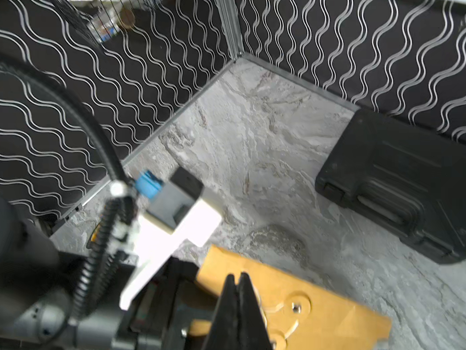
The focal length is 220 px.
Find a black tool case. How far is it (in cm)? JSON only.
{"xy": [399, 174], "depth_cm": 38.9}
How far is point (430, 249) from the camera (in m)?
0.343
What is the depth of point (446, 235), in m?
0.334
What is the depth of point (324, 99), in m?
0.576
